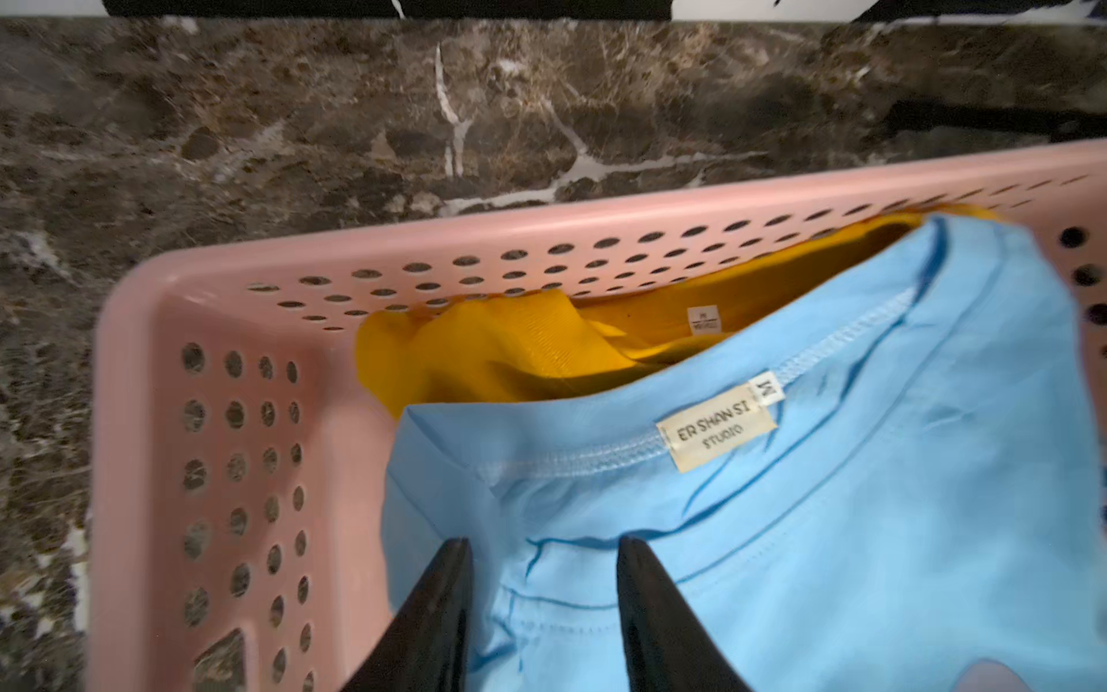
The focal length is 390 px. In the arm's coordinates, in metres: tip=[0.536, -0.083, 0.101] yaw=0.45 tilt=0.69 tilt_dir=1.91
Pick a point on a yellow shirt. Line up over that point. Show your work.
Yellow shirt: pixel (496, 354)
Spot straight below the gripper: (539, 534)
Offset right in the image: about -0.014 m
Offset up in the image: about 0.051 m
Image right, in the arm's axes = (cos(yaw), sin(yaw)) = (cos(0.45), sin(0.45)) = (0.900, 0.435)
Image up, in the arm's axes = (-sin(yaw), cos(yaw)) = (-0.435, 0.900)
Move = offset right * image right + offset up * image up = -0.014 * (0.900, 0.435) + 0.051 * (-0.435, 0.900) = (-0.035, 0.040) m
Goal = tip + move = (0.536, -0.083) + (-0.035, 0.040) = (0.501, -0.043) m
Length of the move = sqrt((-0.035)^2 + 0.040^2) = 0.053 m
Lined up already (within 0.02 m)? 0.053 >= 0.02, so no
